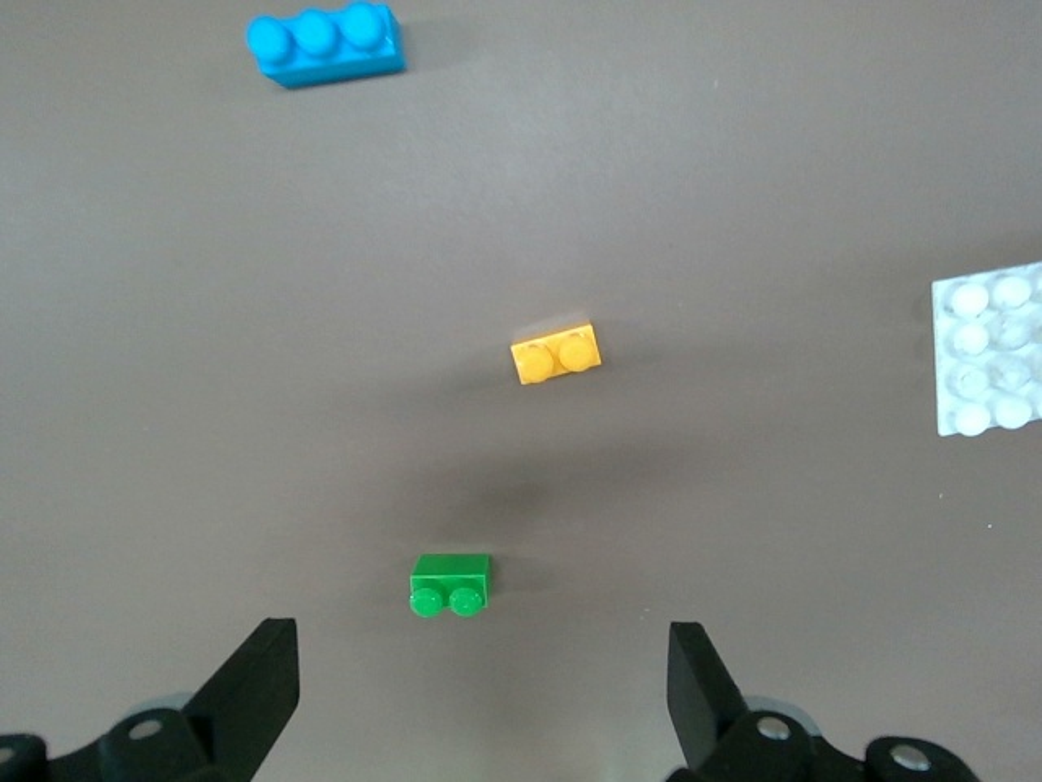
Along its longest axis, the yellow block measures 6 cm.
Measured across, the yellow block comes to 3 cm.
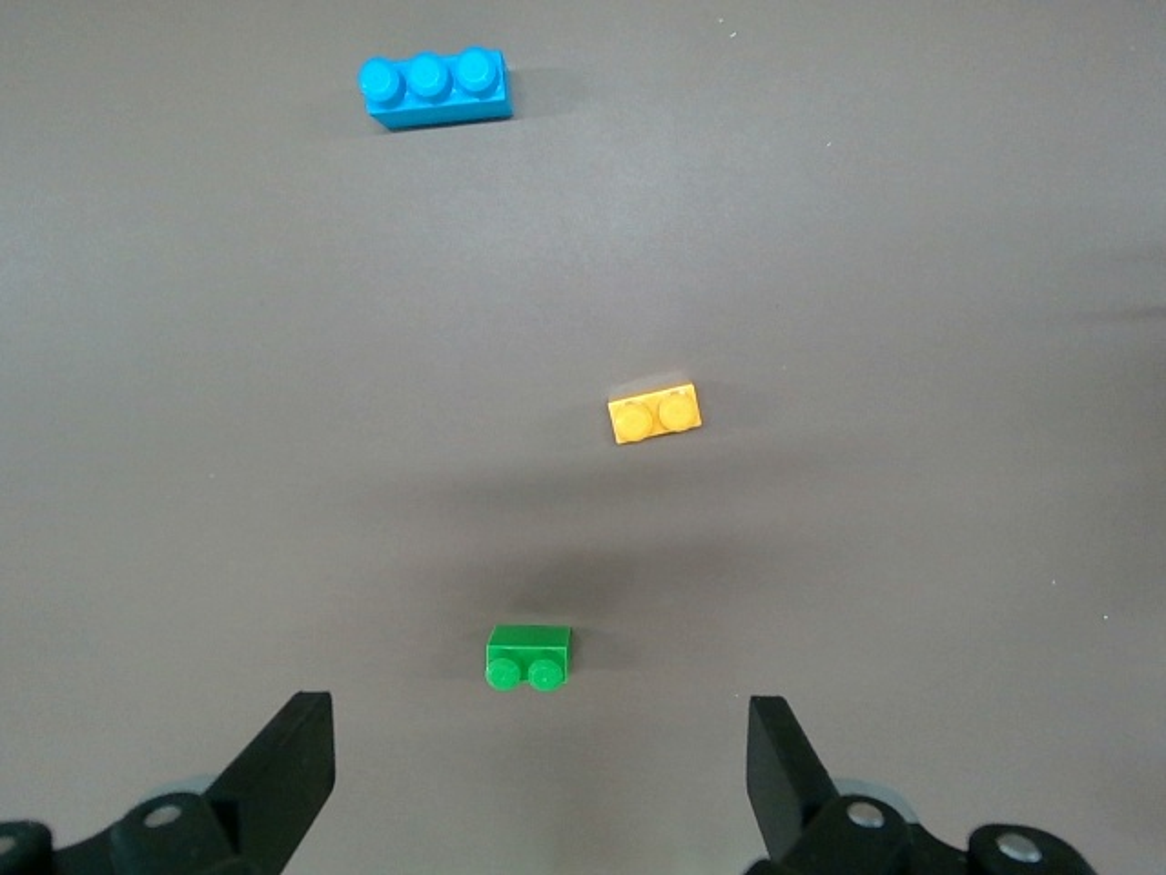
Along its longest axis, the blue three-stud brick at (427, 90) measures 9 cm.
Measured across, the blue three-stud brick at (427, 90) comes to 5 cm.
